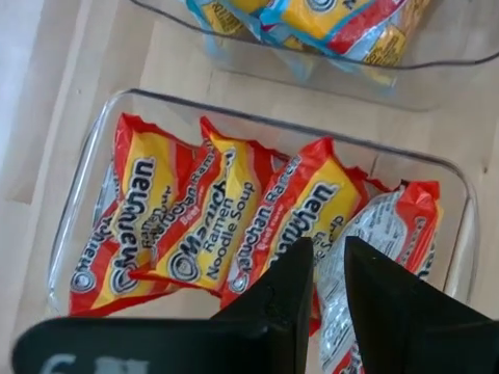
Question: Tell me if the tool tip is pointed at the red packets located at column 199, row 224 with no more than 4 centimetres of miss. Yes or no?
Answer: no

Question: At what distance from the camera does the red packets located at column 199, row 224 appear (centimeters)? Leave out the unit.
Answer: 23.2

